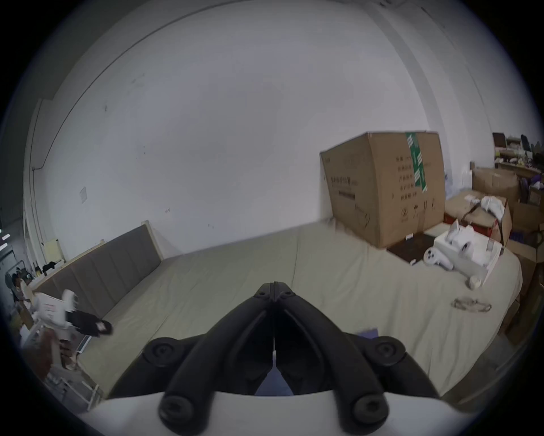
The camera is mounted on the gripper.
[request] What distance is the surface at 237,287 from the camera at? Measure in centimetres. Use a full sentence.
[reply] The z-distance from the camera to the surface at 237,287 is 61.6 cm.
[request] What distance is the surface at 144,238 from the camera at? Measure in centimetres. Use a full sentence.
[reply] The z-distance from the camera to the surface at 144,238 is 104.3 cm.
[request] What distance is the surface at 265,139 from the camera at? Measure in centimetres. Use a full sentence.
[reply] The z-distance from the camera to the surface at 265,139 is 104.2 cm.
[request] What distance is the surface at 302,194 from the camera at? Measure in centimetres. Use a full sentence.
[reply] The z-distance from the camera to the surface at 302,194 is 114.4 cm.
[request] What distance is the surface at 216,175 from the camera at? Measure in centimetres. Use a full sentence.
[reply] The z-distance from the camera to the surface at 216,175 is 109.1 cm.
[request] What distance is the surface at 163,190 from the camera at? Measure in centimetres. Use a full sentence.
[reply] The z-distance from the camera to the surface at 163,190 is 109.5 cm.
